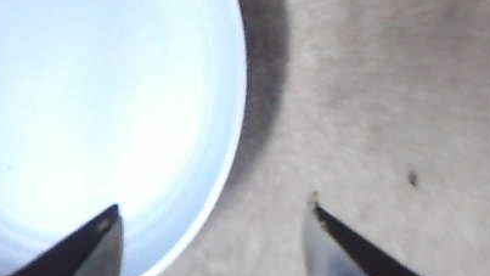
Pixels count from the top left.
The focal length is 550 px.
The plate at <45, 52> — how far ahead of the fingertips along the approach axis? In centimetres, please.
15.3
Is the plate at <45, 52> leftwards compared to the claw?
yes
